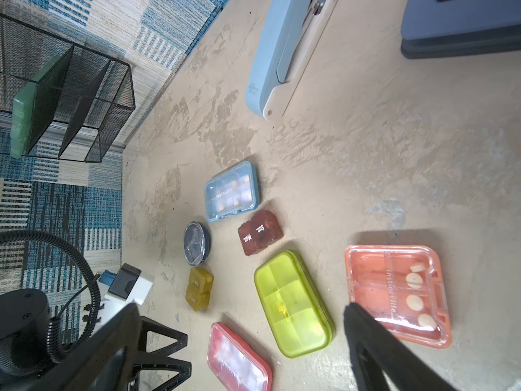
Question for the scene: gripper goes 0.04 m ahead in its facing direction — is the orange box at (397, 295) still beyond it? Return a boolean. True
is the orange box at (397, 295) more right than the gripper fingers
Return a boolean. True
